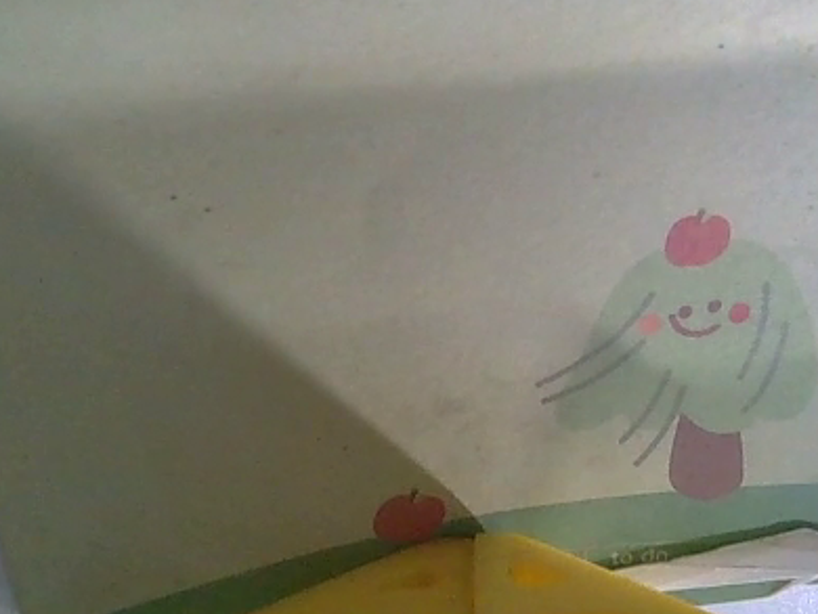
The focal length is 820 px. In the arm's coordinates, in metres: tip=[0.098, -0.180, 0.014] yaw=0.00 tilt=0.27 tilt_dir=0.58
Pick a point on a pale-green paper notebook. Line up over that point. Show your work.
Pale-green paper notebook: pixel (403, 183)
Going straight down, the gripper lands at: (459, 540)
Gap right in the image ≈ -0.006 m
Gap up in the image ≈ 0.045 m
Image right, in the arm's axes = (cos(yaw), sin(yaw)) = (cos(0.00), sin(0.00)) = (1.000, 0.000)
Image up, in the arm's axes = (-sin(yaw), cos(yaw)) = (0.000, 1.000)
Move = gap right × image right + gap up × image up = -0.006 × (1.000, 0.000) + 0.045 × (0.000, 1.000) = (-0.006, 0.045) m
Goal = tip + move = (0.098, -0.180) + (-0.006, 0.045) = (0.092, -0.135) m
Length of the move = √((-0.006)² + 0.045²) = 0.045 m
Lined up already (within 0.02 m)? 0.045 ≥ 0.02, so no
